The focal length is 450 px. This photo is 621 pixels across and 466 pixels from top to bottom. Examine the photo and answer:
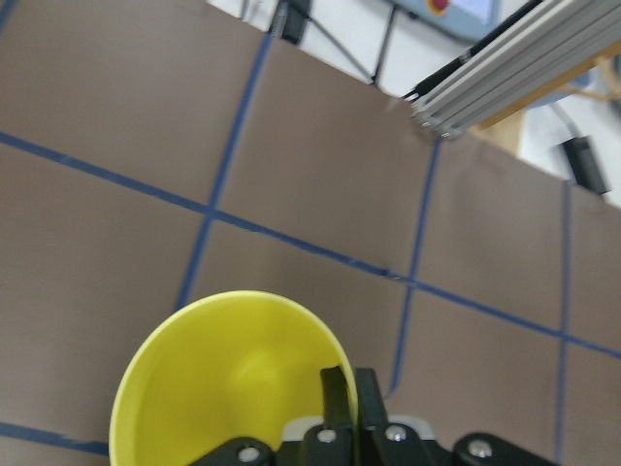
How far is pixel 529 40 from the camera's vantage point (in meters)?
0.457

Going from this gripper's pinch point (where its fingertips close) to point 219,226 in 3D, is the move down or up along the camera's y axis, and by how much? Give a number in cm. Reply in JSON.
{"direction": "up", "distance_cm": 6.4}

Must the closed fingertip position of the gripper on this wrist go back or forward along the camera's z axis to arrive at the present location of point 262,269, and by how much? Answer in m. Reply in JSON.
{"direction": "forward", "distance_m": 0.307}

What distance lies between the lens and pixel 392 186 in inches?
21.27

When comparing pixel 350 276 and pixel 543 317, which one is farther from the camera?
pixel 543 317

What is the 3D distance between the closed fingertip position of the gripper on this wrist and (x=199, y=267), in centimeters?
31.5

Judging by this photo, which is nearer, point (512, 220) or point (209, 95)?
point (209, 95)

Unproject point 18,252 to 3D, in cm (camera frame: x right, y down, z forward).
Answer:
(-27.2, 1.9, 41.1)

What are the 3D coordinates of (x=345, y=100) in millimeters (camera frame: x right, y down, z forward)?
(38, -161, 548)

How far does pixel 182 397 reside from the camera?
186 millimetres

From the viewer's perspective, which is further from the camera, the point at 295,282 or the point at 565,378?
the point at 565,378

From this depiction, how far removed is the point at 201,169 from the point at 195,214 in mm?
50

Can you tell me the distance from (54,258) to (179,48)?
25.8 centimetres

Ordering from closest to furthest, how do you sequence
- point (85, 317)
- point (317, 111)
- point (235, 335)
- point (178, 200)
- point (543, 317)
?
1. point (235, 335)
2. point (85, 317)
3. point (178, 200)
4. point (317, 111)
5. point (543, 317)

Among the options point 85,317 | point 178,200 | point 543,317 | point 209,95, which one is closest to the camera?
point 85,317

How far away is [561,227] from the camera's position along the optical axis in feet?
2.004

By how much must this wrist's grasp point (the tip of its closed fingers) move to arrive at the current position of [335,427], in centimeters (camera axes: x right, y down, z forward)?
(-0.6, -0.7, -4.3)

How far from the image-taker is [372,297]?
496mm

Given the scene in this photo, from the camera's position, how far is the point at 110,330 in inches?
16.49

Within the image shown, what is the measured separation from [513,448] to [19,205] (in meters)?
0.455

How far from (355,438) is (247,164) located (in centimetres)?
39.3

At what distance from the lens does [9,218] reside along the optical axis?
0.414 meters

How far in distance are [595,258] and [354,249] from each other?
0.370 metres

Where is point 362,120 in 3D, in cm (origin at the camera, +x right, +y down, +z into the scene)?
(5.8, -13.6, 54.9)

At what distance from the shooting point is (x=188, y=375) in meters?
0.186

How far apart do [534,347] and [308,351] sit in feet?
1.505

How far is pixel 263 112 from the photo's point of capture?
1.665 feet
